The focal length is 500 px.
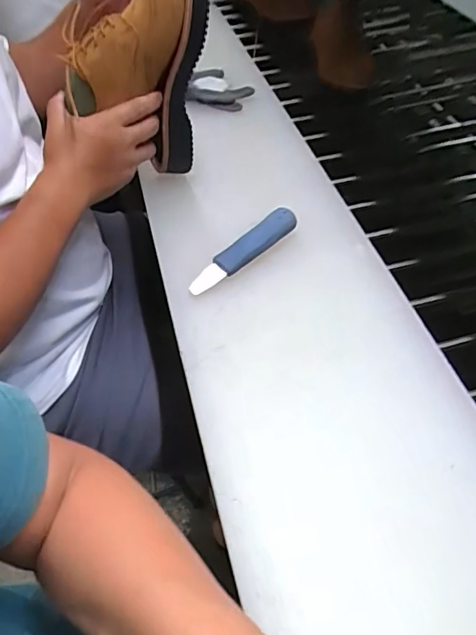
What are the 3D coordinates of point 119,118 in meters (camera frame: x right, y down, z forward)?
(-0.134, -0.225, 0.560)

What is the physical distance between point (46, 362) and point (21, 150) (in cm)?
24.7

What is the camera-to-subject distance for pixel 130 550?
0.900 feet

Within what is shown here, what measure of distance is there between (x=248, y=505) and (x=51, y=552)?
0.510 feet

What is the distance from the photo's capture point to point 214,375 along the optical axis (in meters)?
0.465

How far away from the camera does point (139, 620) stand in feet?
0.804

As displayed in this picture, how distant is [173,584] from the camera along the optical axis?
10.03 inches

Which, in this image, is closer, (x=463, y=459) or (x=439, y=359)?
(x=463, y=459)

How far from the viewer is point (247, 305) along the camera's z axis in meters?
0.511

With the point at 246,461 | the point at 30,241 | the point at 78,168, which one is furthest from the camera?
the point at 78,168

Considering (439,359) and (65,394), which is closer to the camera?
(439,359)

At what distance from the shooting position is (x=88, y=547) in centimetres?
27.8

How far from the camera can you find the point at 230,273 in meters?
0.543

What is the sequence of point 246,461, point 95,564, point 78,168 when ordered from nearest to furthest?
point 95,564, point 246,461, point 78,168

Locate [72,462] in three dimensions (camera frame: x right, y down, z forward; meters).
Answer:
(-0.110, 0.096, 0.329)

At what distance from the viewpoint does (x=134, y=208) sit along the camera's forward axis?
87.2cm

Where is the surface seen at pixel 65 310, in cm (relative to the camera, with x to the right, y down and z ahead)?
(-21.5, -0.9, 61.9)

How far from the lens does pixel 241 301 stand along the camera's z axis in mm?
518

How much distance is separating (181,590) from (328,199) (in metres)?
0.556

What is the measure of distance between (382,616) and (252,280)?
0.324m

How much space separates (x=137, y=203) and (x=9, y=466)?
25.72 inches

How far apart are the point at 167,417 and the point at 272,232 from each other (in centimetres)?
33.9
